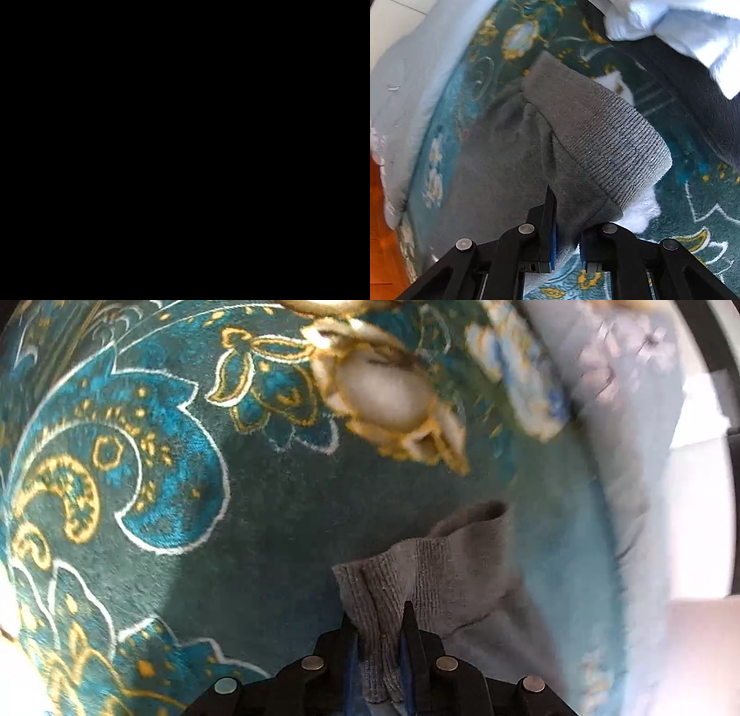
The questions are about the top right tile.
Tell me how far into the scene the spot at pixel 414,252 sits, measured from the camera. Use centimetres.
~58.1 cm
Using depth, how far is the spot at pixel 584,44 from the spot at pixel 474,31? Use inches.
~11.8 in
